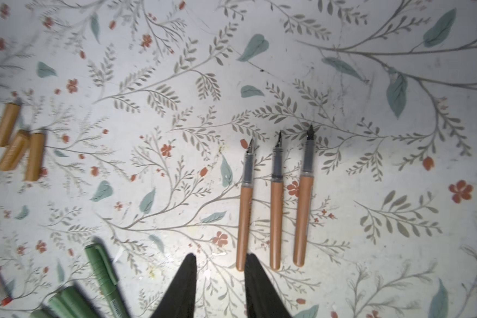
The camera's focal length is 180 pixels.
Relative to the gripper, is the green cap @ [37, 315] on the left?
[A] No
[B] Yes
B
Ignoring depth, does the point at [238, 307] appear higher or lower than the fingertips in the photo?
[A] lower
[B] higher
A
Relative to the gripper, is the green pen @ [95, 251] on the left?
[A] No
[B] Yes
B
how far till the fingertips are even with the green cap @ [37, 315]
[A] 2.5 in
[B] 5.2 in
A
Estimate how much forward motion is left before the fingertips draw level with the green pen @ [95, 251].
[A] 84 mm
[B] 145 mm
A
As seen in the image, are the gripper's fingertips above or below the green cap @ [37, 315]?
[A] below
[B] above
B
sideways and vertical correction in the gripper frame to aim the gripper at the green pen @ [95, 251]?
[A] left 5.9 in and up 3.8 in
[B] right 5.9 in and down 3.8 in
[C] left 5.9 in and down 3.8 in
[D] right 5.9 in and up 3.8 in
C
